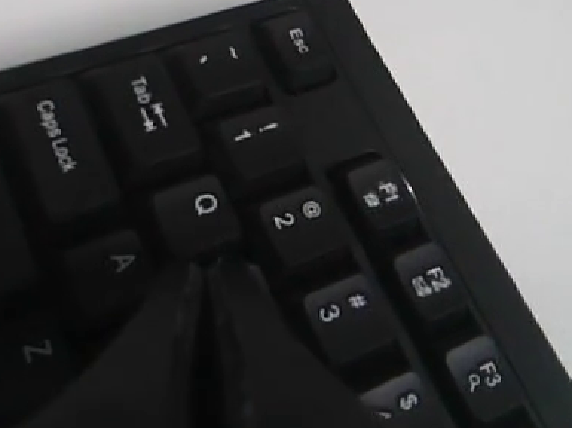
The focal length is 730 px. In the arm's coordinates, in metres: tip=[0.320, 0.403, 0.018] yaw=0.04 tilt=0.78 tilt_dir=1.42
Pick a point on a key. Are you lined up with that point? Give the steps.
Key: at (122, 260)
Spot straight below the gripper: (170, 372)
Offset right in the image ~ -0.013 m
Offset up in the image ~ 0.017 m
Image right, in the arm's axes = (cos(yaw), sin(yaw)) = (cos(0.04), sin(0.04)) = (0.999, 0.040)
Image up, in the arm's axes = (-sin(yaw), cos(yaw)) = (-0.040, 0.999)
Move = offset right * image right + offset up * image up = -0.013 * (0.999, 0.040) + 0.017 * (-0.040, 0.999) = (-0.014, 0.016) m
Target = tip + move = (0.320, 0.403) + (-0.014, 0.016) = (0.306, 0.419) m
Distance to move = sqrt((-0.014)**2 + 0.016**2) = 0.021 m
Lined up (within 0.02 m)? 0.021 >= 0.02, so no
